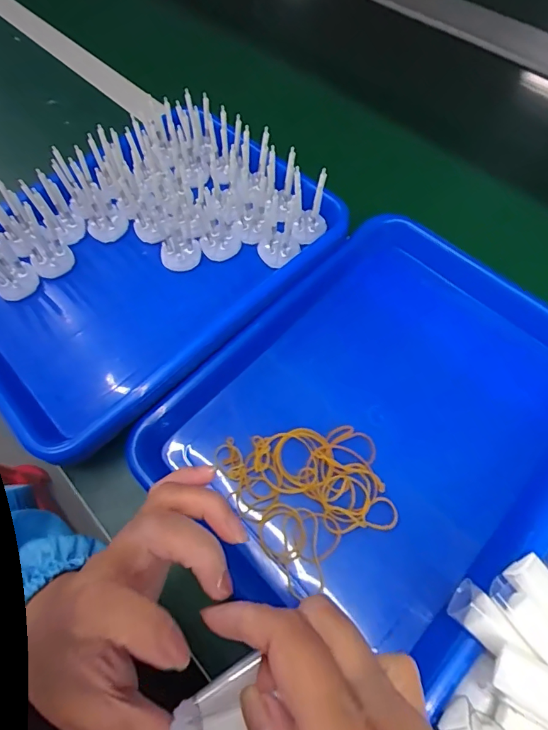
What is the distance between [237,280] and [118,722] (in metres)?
0.30

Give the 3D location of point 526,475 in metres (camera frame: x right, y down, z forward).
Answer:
(0.184, 0.079, 0.344)

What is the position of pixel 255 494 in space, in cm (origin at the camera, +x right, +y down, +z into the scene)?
(-1.4, 9.3, 33.6)

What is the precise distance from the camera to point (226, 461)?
1.124 feet

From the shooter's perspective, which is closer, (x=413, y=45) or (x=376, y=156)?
(x=413, y=45)

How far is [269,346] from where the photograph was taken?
381 millimetres

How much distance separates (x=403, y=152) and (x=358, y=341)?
111.8 cm

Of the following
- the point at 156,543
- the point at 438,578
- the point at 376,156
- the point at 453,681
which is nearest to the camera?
the point at 156,543

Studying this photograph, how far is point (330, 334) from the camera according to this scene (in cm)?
40.0

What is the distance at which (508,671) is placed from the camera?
25.9 centimetres

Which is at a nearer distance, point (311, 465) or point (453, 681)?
point (453, 681)

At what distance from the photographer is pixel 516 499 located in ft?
1.10

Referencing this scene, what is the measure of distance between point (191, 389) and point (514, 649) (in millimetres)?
251

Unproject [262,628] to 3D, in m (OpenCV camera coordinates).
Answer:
(-0.005, 0.094, 0.170)

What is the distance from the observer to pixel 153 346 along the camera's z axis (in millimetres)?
369

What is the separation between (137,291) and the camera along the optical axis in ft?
1.28

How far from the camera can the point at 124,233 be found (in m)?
0.41

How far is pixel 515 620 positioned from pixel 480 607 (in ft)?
0.06

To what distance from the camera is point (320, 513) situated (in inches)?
13.02

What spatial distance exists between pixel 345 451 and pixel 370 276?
6.55 inches

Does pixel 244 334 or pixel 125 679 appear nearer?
pixel 125 679

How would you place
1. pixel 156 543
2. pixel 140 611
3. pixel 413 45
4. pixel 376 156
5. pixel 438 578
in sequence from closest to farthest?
pixel 140 611, pixel 156 543, pixel 438 578, pixel 413 45, pixel 376 156

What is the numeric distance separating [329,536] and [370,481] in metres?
0.05
